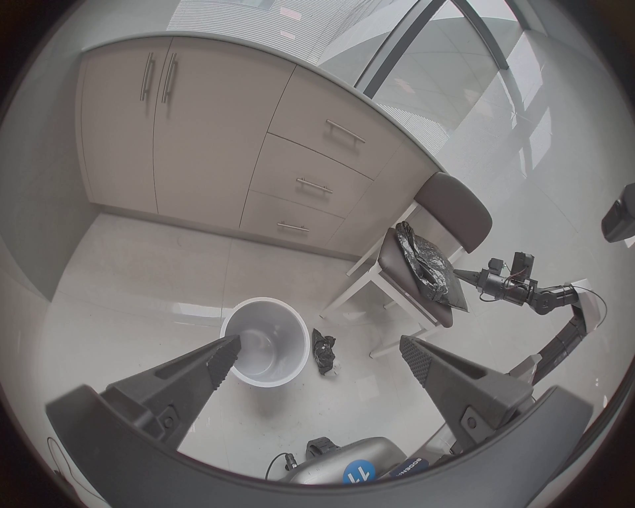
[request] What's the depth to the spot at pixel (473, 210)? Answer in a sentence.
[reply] Judging by eye, the spot at pixel (473, 210) is 571 mm from the camera.
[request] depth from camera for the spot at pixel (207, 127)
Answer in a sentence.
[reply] The spot at pixel (207, 127) is at a depth of 389 mm.
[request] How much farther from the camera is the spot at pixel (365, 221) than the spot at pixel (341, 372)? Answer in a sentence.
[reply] With the spot at pixel (341, 372) set to zero depth, the spot at pixel (365, 221) sits at 186 mm.
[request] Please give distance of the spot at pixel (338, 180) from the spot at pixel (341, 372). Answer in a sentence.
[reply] The real-world distance between the spot at pixel (338, 180) and the spot at pixel (341, 372) is approximately 803 mm.
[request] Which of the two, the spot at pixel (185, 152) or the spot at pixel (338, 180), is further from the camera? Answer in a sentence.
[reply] As for the spot at pixel (185, 152) and the spot at pixel (338, 180), the farther away is the spot at pixel (338, 180).
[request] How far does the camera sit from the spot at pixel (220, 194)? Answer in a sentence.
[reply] In camera coordinates, the spot at pixel (220, 194) has a depth of 582 mm.
